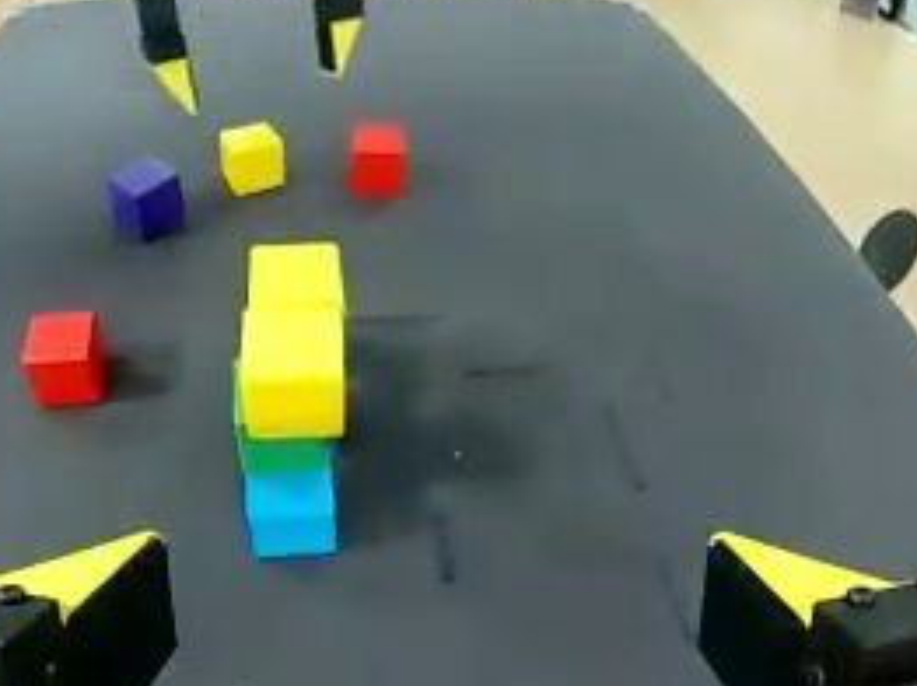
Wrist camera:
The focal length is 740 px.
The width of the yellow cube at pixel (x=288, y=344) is 3 centimetres.
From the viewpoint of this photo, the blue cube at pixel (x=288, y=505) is 24 centimetres away.
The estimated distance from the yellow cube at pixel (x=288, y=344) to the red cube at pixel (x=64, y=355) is 13 centimetres.
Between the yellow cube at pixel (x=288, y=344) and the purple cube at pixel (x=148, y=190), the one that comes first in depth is the yellow cube.
